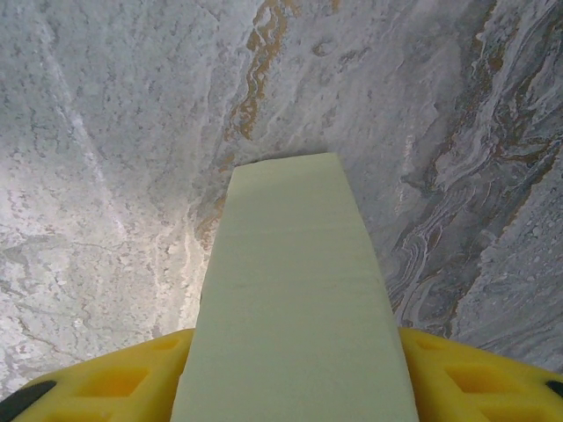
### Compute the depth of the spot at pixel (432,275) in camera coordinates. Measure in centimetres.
Estimated at 18.2 centimetres.

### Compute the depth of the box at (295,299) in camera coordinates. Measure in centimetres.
Estimated at 7.2 centimetres.

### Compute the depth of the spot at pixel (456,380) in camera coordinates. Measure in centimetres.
Estimated at 6.9 centimetres.

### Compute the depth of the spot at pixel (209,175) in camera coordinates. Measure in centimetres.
Estimated at 13.0 centimetres.

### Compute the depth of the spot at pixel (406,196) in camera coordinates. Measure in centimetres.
Estimated at 14.9 centimetres.

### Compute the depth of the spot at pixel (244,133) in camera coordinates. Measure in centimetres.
Estimated at 12.3 centimetres.

